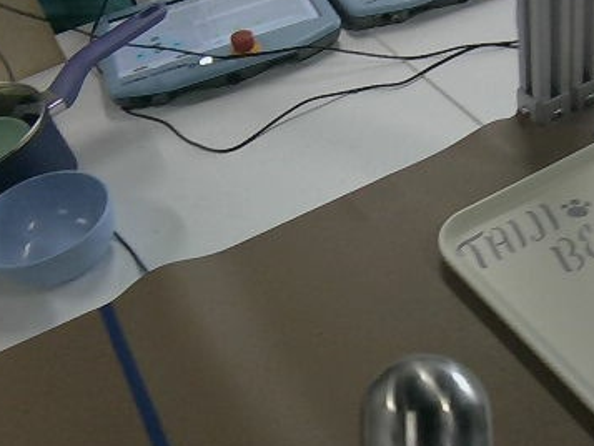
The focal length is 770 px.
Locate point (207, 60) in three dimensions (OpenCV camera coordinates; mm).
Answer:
(-107, -196, 963)

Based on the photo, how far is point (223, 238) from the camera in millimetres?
764

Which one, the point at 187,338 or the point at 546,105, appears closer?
the point at 187,338

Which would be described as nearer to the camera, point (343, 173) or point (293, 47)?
point (343, 173)

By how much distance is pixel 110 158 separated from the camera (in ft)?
2.97

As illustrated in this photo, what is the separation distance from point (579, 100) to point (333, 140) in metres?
0.30

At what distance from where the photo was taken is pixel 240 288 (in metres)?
0.56

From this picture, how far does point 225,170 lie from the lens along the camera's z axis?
33.29 inches

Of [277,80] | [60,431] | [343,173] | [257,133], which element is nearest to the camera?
[60,431]

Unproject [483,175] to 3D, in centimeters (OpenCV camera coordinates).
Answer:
(14.3, -3.7, 58.7)

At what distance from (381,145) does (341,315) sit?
0.34 m

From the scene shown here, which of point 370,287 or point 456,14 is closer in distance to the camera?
point 370,287

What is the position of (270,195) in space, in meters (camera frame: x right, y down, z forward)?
(-0.027, -0.028, 0.799)

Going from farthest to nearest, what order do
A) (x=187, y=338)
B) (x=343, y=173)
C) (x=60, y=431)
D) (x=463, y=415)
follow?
(x=343, y=173)
(x=187, y=338)
(x=60, y=431)
(x=463, y=415)

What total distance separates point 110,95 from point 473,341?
635mm

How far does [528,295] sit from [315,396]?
0.15m

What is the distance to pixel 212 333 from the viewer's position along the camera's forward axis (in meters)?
0.53

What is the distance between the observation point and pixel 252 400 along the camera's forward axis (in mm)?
483

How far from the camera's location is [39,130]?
840mm

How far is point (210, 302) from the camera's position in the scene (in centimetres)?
55.3

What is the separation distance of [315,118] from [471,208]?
36.7cm

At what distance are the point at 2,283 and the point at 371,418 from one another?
73.2 centimetres

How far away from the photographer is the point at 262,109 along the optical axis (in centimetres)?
91.8
